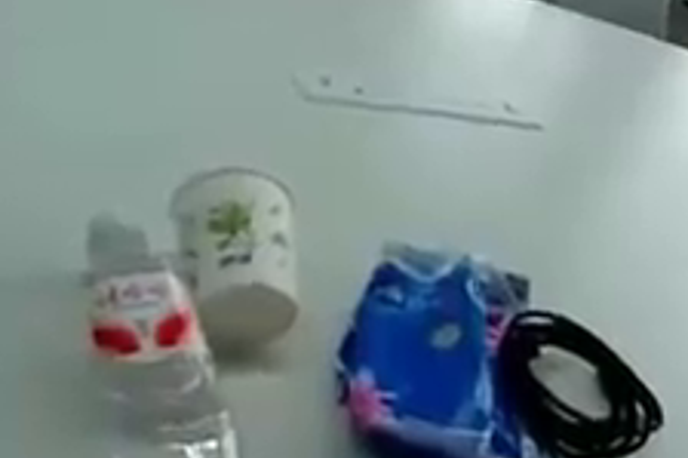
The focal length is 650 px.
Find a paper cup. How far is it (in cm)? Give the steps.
Pixel: (231, 213)
Edges: (229, 169), (241, 347)
Size in pixels = √((241 − 229)² + (347 − 169)²) = 178 px
Actual size ≈ 9.7 cm
Distance from the camera = focal length × actual size ÷ size in pixels = 650 × 9.7 ÷ 178 = 35.4 cm
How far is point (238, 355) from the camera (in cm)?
33.5
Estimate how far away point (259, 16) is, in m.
0.742
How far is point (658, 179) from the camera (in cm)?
71.2
